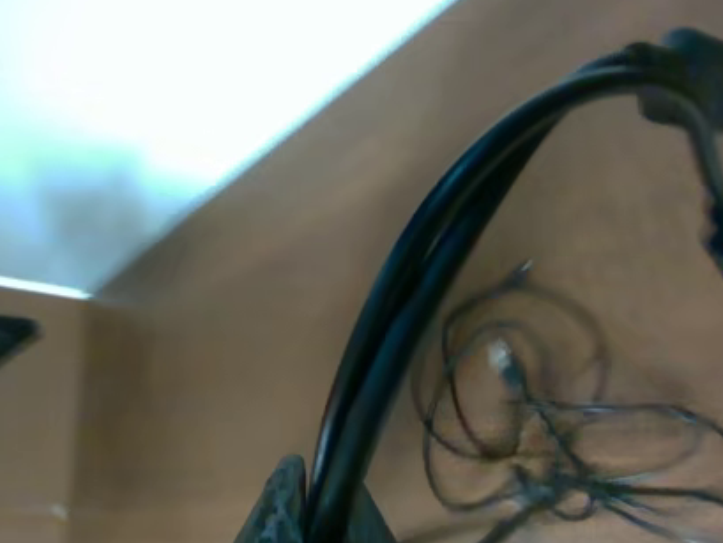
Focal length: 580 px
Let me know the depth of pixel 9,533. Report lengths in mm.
932 millimetres or so.
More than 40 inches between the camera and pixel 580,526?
No.
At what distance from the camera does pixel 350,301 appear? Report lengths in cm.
Looks like 56.7 centimetres.
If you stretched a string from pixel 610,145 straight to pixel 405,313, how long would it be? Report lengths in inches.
They're about 14.8 inches apart.
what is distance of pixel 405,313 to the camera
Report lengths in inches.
Somewhere near 3.3 inches.
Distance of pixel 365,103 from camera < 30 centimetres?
No.
